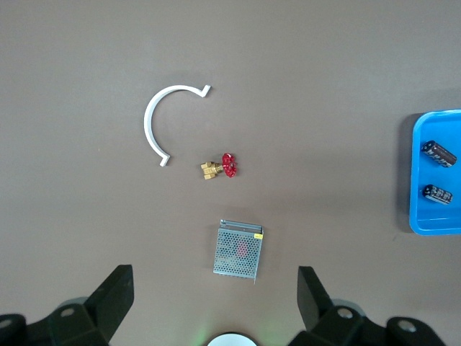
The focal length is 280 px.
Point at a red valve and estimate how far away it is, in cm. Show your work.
Pixel: (229, 165)
Endpoints: (229, 153), (229, 176)
Size in the image = 176 − 153 = 23 px
Actual size ≈ 4.8 cm
Distance from the camera = focal length × actual size ÷ size in the image = 280 × 4.8 ÷ 23 = 58.4 cm
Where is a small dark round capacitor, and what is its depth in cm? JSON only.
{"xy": [433, 149], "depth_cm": 56.4}
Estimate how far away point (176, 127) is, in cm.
61.5
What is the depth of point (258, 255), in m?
0.625
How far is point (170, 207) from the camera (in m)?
0.652
